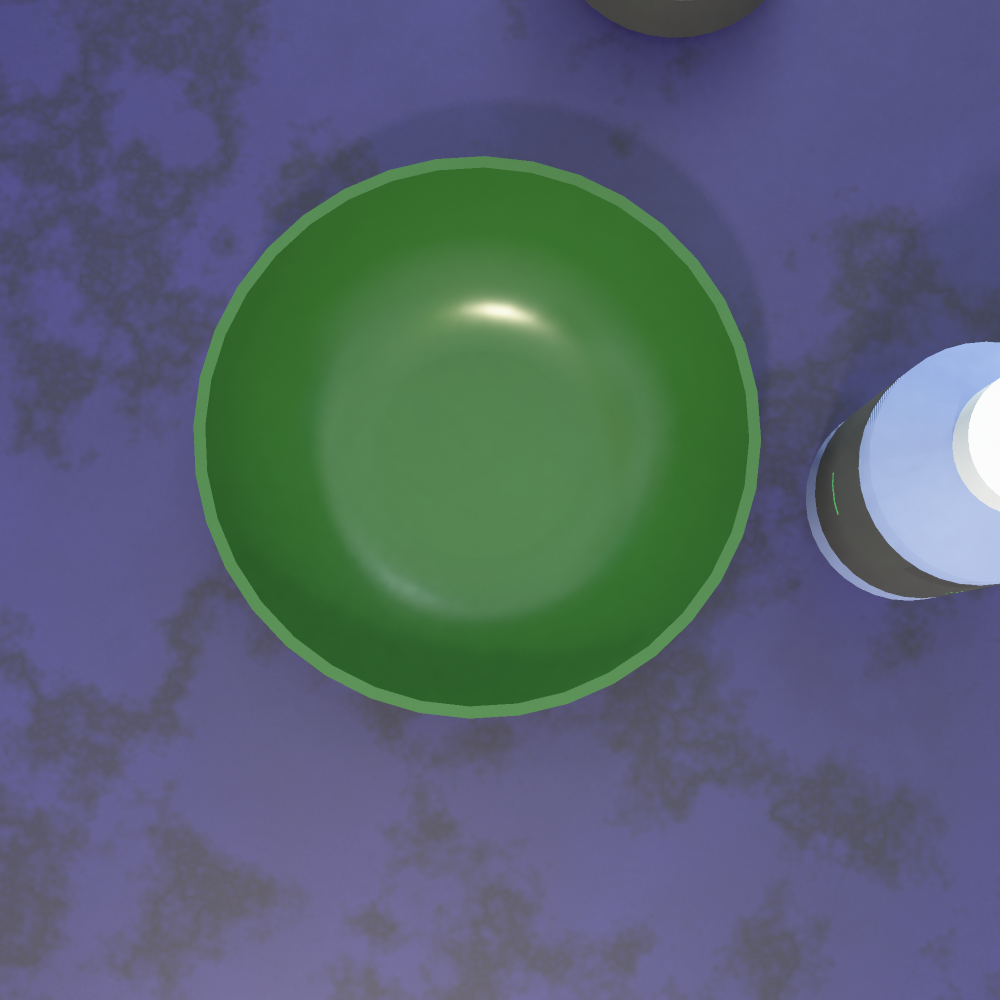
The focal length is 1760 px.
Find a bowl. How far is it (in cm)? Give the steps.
Location: (477, 437)
Opposite edges: (225, 311), (729, 563)
Size in the image = sqrt((729 - 225)^2 + (563 - 311)^2) = 563 px
Physical size ≈ 14.3 cm
Depth = focal length * physical size / size in the image = 1760 * 14.3 / 563 = 44.7 cm
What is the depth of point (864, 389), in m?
0.492
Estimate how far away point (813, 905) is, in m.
0.477
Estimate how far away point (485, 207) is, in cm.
46.9
